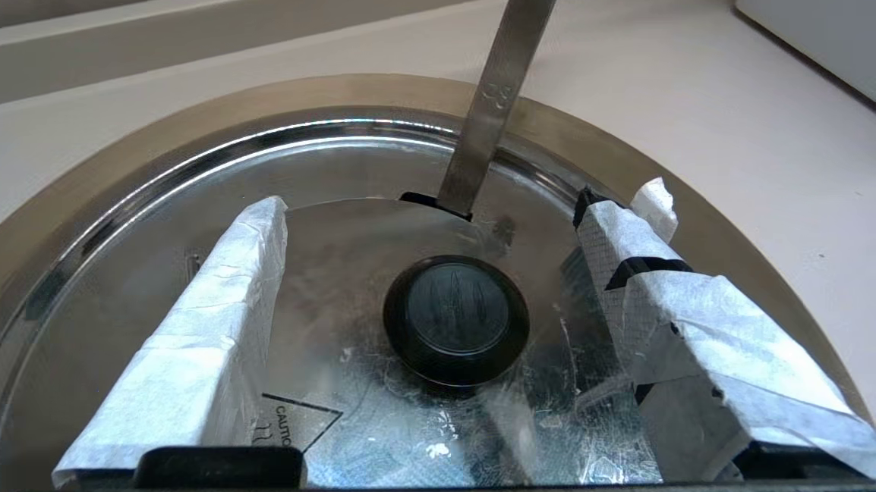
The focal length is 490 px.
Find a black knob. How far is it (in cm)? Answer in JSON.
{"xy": [456, 320], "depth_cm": 14.9}
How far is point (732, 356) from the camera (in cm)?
7.1
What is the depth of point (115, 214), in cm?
17.8
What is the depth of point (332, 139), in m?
0.210
